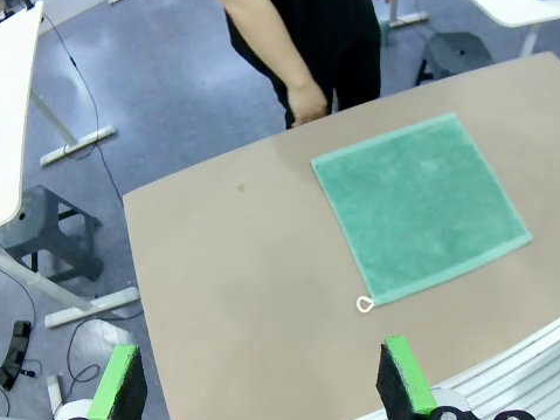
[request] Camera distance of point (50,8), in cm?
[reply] Somewhere near 317.5 centimeters.
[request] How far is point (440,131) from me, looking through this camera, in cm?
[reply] Around 87.6 centimeters.
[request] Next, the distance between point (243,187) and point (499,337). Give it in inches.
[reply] About 22.7 inches.
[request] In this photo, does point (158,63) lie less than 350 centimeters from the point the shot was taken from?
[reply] Yes
